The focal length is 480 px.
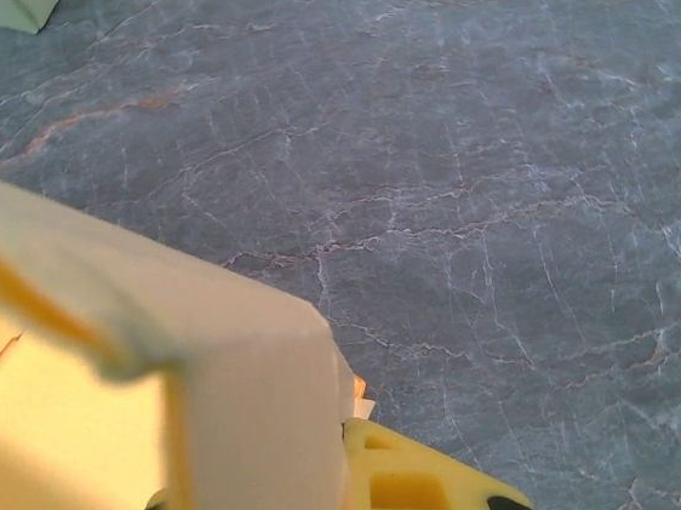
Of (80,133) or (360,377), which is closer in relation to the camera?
(360,377)

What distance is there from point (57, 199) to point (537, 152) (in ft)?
0.74

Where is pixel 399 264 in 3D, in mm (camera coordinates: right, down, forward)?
(25, 4, 202)

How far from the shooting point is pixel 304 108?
23.0 centimetres

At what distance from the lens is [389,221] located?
8.21 inches

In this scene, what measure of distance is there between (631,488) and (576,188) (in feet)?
0.39

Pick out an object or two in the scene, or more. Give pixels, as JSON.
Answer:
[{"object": "raised side panel", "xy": [249, 390]}]

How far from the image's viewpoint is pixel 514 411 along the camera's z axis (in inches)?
7.09

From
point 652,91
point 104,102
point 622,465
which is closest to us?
point 622,465

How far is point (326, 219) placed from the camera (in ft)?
0.69

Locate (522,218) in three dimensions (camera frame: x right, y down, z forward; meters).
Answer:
(0.078, -0.016, 0.204)

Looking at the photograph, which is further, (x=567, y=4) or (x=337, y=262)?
(x=567, y=4)

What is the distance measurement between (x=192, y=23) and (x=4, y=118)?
109mm

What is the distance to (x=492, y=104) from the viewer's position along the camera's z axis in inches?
8.76

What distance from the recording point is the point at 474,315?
0.19 m

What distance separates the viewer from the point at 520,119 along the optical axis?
0.22 meters

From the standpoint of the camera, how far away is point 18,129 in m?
0.24

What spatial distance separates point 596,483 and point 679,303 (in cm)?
7.9
